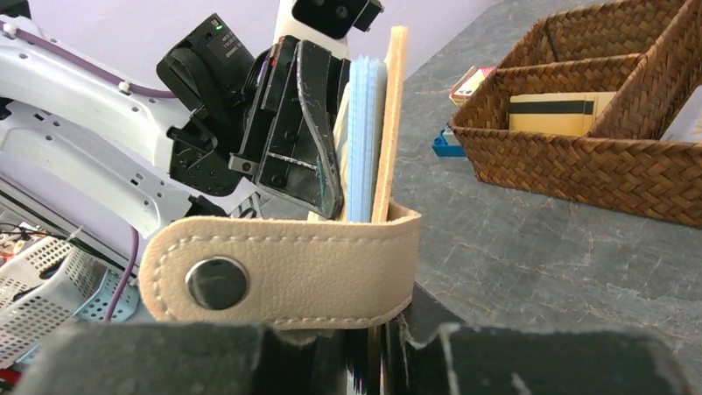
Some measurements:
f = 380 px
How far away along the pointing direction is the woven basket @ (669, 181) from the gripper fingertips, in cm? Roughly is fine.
Approx. 9 centimetres
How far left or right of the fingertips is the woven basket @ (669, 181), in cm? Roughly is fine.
Right: 20 centimetres
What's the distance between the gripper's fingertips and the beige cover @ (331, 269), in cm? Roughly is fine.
Approx. 8 centimetres
